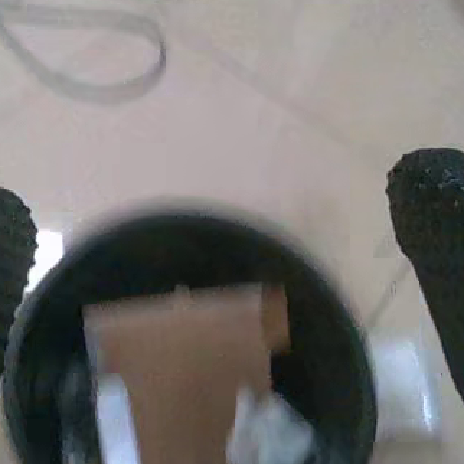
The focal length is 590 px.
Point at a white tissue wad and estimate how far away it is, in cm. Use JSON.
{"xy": [270, 445], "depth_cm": 48.5}
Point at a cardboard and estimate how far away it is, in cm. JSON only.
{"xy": [186, 349], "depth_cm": 51.6}
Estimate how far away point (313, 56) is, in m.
1.008
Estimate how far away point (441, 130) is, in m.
0.935
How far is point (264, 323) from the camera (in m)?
0.526
